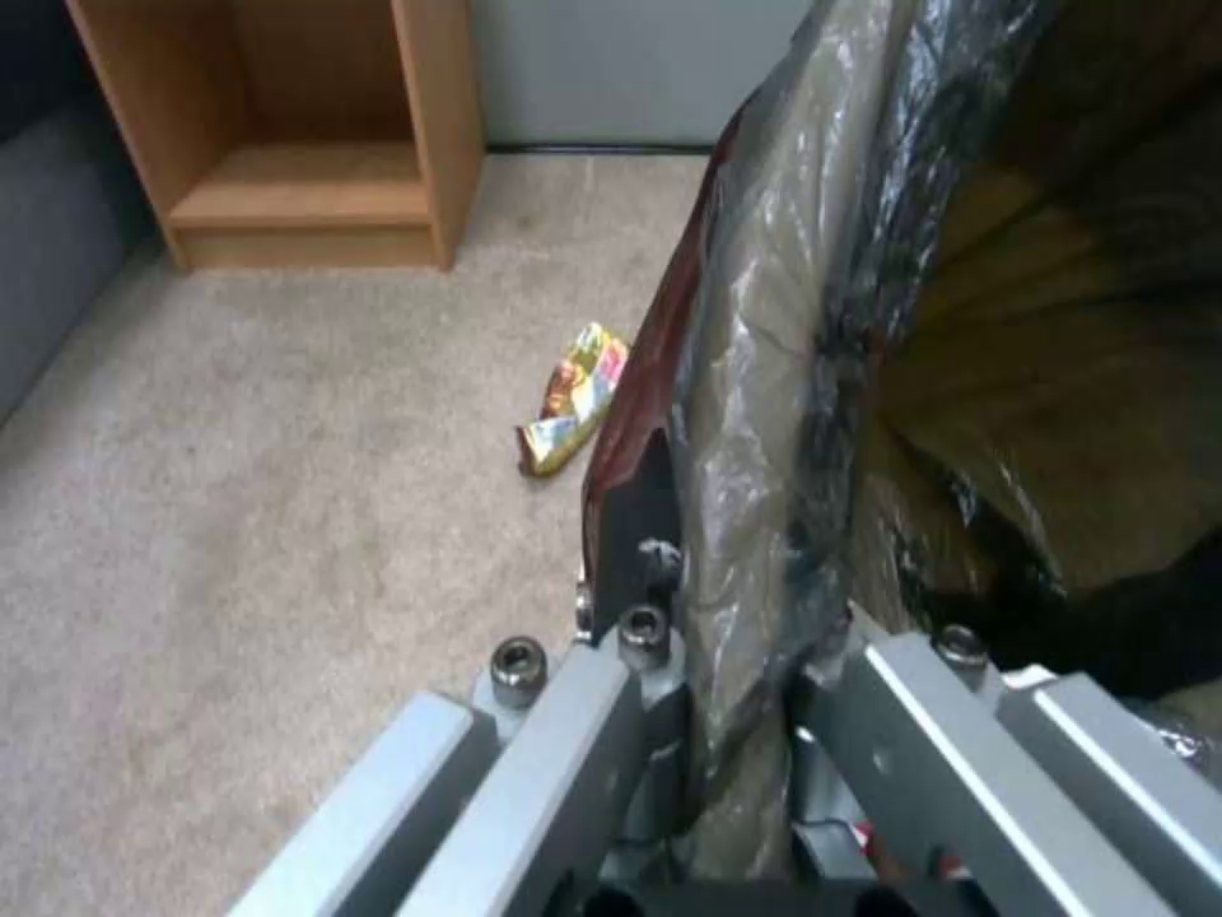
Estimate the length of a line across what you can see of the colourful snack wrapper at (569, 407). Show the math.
True size ≈ 18.0 cm
Opposite edges: (528, 473), (614, 336)
Size in the image = √((614 - 528)² + (473 - 336)²) = 162 px
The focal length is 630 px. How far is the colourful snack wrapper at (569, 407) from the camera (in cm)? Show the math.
Distance = focal length × true size / size in the image = 630 × 18.0 / 162 = 70.0 cm
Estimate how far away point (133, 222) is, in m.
0.91
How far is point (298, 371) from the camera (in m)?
0.76
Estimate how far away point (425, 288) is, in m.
0.87
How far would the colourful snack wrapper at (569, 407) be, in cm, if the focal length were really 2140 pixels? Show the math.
Distance = focal length × true size / size in the image = 2140 × 18.0 / 162 = 237.8 cm
